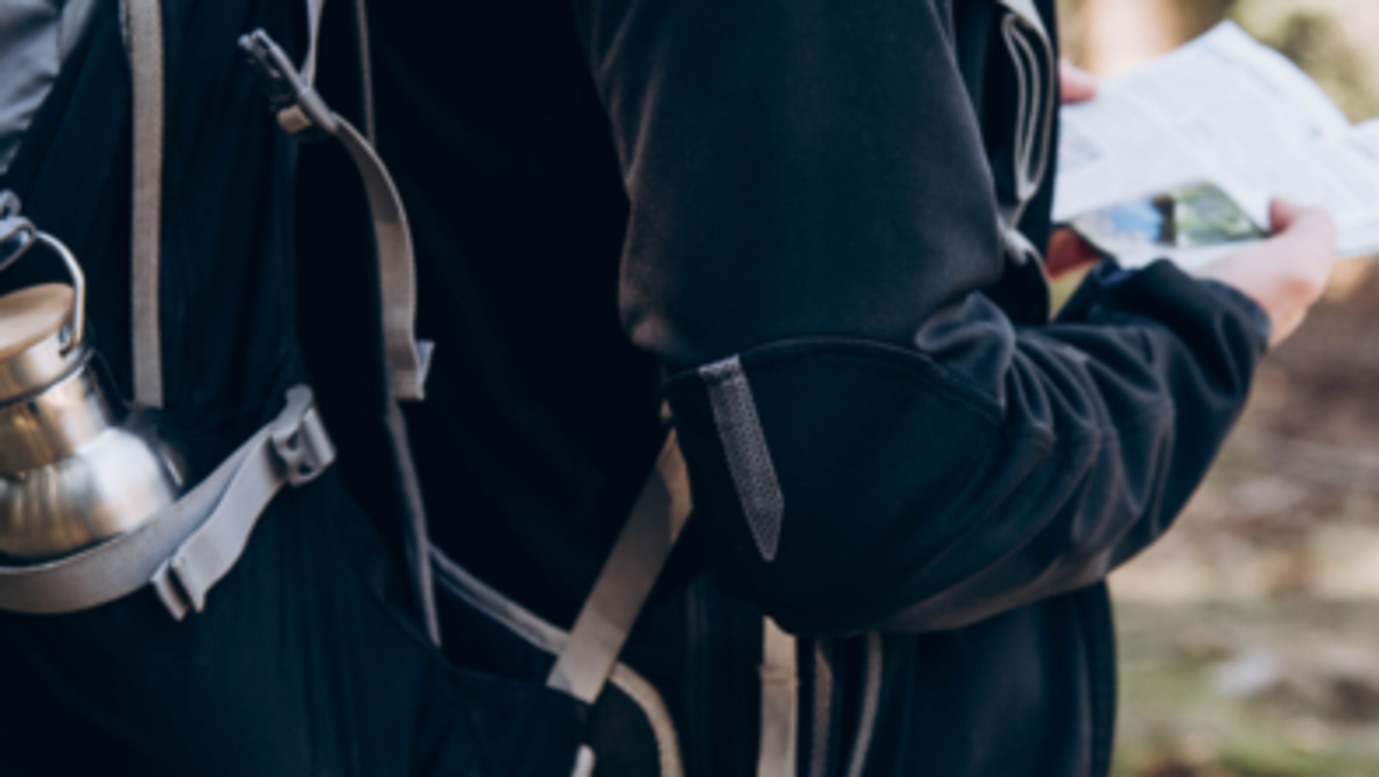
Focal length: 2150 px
Let me know the depth of the jacket elbow patch at (834, 474).
Options: 78.7 cm | 153.3 cm
78.7 cm
Depth comparison between the trail guide booklet and the plastic buckle at (288, 89): which is farther?
Options: the plastic buckle | the trail guide booklet
the trail guide booklet
Straight-line distance, the plastic buckle at (288, 89) to the white webbing strap at (320, 120)?
1.6 cm
what depth is the white webbing strap at (320, 120) at
Options: 47.5 cm | 16.8 cm | 79.9 cm | 28.3 cm
79.9 cm
Where along the depth axis is the jacket sleeve, counting from the camera?
Options: 21.4 cm | 142.4 cm | 40.2 cm | 75.7 cm
75.7 cm
Which of point (47, 337) and point (1111, 418) is at the greater distance from the camera?
Options: point (47, 337) | point (1111, 418)
point (1111, 418)
